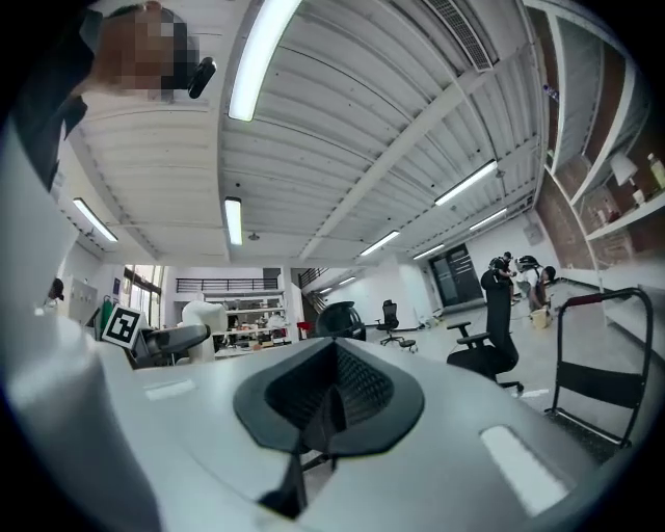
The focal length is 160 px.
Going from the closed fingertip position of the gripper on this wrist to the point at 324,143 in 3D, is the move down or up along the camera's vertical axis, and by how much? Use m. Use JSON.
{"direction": "up", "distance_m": 1.325}

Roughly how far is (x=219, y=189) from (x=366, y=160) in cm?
185.5

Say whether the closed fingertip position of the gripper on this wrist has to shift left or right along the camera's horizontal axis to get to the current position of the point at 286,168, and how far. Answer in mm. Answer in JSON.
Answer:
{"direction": "left", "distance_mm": 643}

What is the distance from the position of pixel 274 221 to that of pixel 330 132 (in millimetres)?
1790

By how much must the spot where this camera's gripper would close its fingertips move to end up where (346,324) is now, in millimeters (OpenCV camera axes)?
(43, 287, 669)

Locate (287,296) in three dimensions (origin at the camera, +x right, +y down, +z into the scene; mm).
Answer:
(-1256, 892, 3584)

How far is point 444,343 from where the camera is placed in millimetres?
2563

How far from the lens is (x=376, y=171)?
179.2cm

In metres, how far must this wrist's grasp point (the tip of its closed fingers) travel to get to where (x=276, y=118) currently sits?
1.80

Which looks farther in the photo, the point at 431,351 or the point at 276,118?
the point at 431,351

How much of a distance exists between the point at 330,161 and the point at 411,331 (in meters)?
4.75

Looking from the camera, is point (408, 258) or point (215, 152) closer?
point (215, 152)

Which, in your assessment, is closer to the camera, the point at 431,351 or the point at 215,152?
the point at 215,152

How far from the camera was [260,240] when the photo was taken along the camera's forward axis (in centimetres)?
309.0

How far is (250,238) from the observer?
7.605 feet

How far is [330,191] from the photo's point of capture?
2226 mm

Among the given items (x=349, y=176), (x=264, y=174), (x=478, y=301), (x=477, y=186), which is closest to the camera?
(x=264, y=174)

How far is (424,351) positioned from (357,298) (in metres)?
3.43

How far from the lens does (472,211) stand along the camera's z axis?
324.7 centimetres

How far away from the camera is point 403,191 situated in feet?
8.00

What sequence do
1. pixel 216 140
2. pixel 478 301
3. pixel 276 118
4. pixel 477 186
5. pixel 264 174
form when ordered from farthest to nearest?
pixel 478 301 > pixel 477 186 > pixel 264 174 > pixel 276 118 > pixel 216 140

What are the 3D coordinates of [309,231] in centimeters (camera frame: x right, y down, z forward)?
(-63.5, -59.3, 318.7)

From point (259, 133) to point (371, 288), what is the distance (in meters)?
5.37

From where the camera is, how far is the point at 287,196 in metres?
2.15

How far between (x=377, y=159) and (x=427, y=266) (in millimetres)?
4954

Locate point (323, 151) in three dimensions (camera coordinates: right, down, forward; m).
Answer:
(-0.182, -1.238, 1.568)

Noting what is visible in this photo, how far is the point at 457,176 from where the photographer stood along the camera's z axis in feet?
6.95
